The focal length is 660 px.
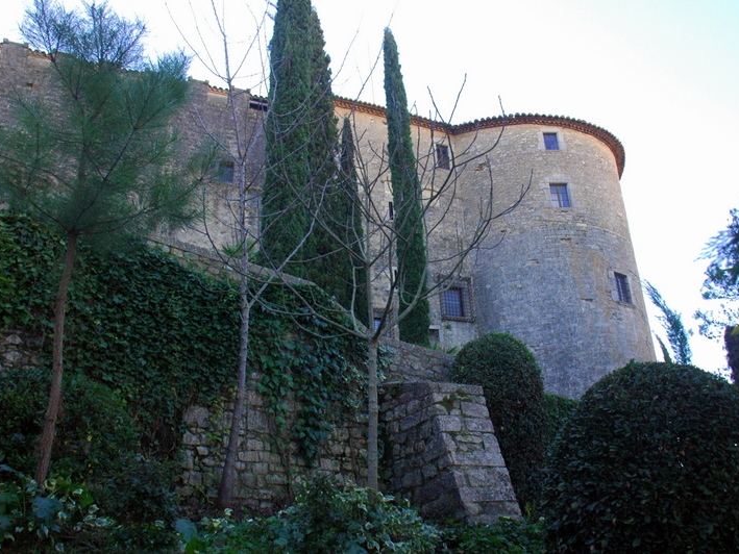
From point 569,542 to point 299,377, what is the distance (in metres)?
4.26

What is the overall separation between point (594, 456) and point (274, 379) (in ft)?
13.5

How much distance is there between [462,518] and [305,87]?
10656 mm

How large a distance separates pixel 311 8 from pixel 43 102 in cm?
1255

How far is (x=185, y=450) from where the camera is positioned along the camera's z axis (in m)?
6.61

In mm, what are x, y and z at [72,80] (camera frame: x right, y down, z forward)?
(-2348, -1554, 5271)

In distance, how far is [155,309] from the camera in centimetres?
685

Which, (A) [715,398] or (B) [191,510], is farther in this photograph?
(B) [191,510]

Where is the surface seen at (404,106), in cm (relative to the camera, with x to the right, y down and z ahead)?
(101, -486, 1890)

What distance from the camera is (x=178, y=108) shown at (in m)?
5.73

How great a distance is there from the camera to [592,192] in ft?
70.5

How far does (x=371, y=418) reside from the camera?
19.3 ft

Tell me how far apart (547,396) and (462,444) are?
14.4 ft

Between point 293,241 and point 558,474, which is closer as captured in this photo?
point 558,474

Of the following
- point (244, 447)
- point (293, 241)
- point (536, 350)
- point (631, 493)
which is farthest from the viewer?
point (536, 350)

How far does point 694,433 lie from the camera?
4.21 m

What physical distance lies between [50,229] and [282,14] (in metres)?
11.5

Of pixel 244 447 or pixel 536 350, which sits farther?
pixel 536 350

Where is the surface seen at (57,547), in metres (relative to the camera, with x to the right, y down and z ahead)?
(-1.87, 1.63, 4.01)

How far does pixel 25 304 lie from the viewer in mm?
6052

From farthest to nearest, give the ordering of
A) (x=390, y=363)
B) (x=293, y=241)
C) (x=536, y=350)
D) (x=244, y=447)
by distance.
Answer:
(x=536, y=350) → (x=293, y=241) → (x=390, y=363) → (x=244, y=447)

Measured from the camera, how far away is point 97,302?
6.48m

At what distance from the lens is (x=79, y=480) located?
16.1ft
